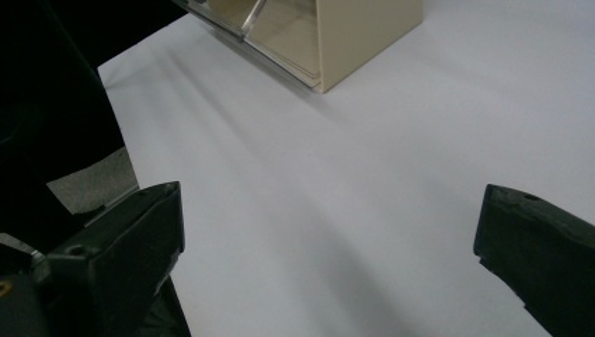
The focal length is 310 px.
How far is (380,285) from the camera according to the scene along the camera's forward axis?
16.4 centimetres

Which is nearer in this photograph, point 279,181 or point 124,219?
point 124,219

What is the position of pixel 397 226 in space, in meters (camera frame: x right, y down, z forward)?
(0.060, 0.035, 0.181)

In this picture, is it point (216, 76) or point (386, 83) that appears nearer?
point (386, 83)

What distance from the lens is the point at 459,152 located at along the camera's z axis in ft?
0.65

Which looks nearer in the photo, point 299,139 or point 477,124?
point 477,124

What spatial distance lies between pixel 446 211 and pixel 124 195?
1.40m

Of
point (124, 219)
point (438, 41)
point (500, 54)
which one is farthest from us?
point (438, 41)

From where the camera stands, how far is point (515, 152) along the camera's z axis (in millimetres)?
186

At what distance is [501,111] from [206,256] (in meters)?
0.23

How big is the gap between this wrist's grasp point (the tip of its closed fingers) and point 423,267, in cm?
9.0

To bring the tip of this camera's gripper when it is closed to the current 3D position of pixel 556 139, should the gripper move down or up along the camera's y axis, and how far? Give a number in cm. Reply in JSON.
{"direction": "up", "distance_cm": 2.4}

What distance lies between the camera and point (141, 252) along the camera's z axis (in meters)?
0.06

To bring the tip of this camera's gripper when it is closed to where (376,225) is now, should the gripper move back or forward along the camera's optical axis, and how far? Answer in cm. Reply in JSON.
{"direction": "forward", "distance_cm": 7.3}

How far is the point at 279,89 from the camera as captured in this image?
30.0 centimetres

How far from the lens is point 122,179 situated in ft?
4.52

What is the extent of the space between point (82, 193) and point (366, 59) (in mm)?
1565

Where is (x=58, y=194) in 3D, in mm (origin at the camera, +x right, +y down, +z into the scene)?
(-1153, 126, 1460)

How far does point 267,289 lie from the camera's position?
0.18m

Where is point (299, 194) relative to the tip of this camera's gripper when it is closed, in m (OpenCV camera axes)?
(-0.007, 0.012, 0.105)

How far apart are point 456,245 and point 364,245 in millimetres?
50

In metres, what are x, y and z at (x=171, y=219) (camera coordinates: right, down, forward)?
(-0.030, 0.012, 0.073)

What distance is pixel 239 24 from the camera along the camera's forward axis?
0.22m

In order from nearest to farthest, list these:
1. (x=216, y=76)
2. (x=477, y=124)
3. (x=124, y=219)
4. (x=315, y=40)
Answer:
(x=124, y=219), (x=477, y=124), (x=315, y=40), (x=216, y=76)

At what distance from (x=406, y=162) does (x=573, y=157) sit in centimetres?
9.0

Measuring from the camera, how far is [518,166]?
18.0 centimetres

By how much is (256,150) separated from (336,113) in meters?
0.07
